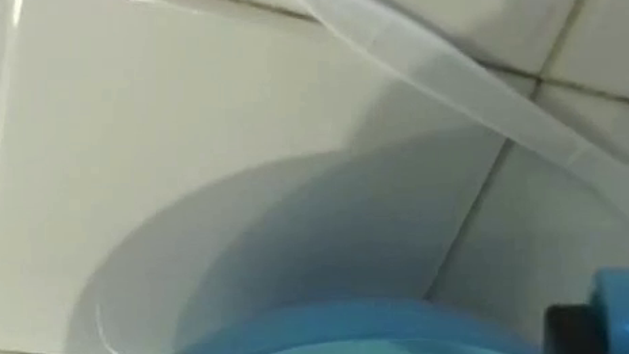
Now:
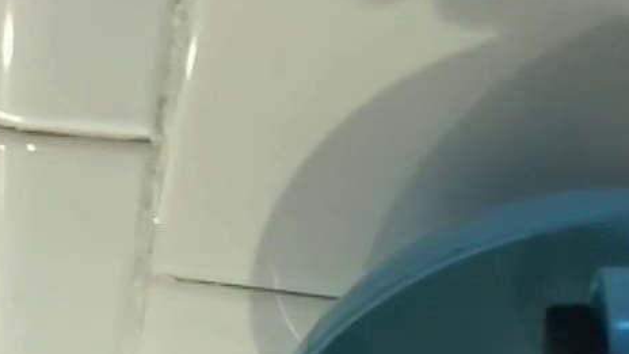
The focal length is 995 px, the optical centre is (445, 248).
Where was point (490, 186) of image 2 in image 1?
[285, 277]
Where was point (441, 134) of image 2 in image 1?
[235, 235]
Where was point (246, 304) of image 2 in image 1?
out of view
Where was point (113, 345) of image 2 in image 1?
out of view
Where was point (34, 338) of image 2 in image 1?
out of view
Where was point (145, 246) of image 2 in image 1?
out of view
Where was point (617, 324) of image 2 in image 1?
on the gripper
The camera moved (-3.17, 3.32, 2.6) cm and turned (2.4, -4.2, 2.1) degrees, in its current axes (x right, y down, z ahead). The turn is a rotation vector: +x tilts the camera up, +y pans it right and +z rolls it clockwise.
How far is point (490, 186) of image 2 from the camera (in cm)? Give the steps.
Same point in image 1: (285, 277)
Lens distortion: small
With the camera's turn undone = (285, 277) rotated by (-2.4, 4.2, -2.1) degrees = (361, 323)
Shift in y = 323 − 186 = 137 px
Pixels from centre = 323 − 248 = 75 px
Depth = (focal length × move down − pixels from centre × move ahead) ÷ shift = (995 × 3.32 − 75 × 2.6) ÷ 137 = (3303.4 − 195) ÷ 137 = 3108.4 ÷ 137 = 22.7 cm
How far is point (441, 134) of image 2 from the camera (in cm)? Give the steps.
Same point in image 1: (235, 235)
Lens distortion: small
With the camera's turn undone = (235, 235) rotated by (-2.4, 4.2, -2.1) degrees = (310, 283)
Shift in y = 283 − 134 = 149 px
Pixels from centre = 283 − 248 = 35 px
Depth = (focal length × move down − pixels from centre × move ahead) ÷ shift = (995 × 3.32 − 35 × 2.6) ÷ 149 = (3303.4 − 91) ÷ 149 = 3212.4 ÷ 149 = 21.6 cm
